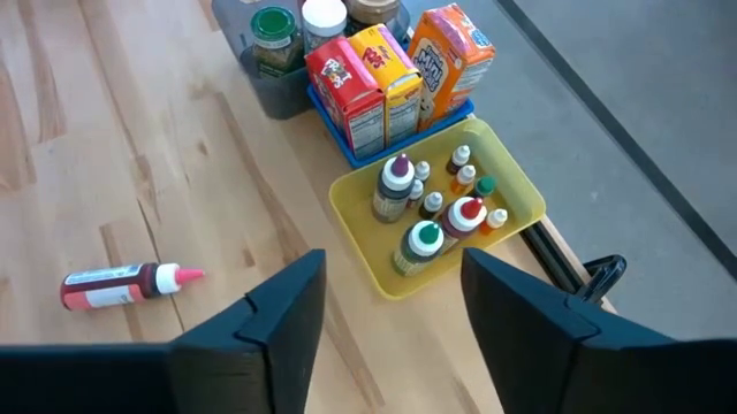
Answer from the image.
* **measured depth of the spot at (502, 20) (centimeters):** 172.8
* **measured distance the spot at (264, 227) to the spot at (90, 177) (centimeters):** 20.2
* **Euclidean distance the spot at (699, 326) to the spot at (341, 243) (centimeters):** 149.9
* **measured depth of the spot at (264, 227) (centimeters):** 40.6
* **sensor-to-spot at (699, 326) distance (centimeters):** 126.8
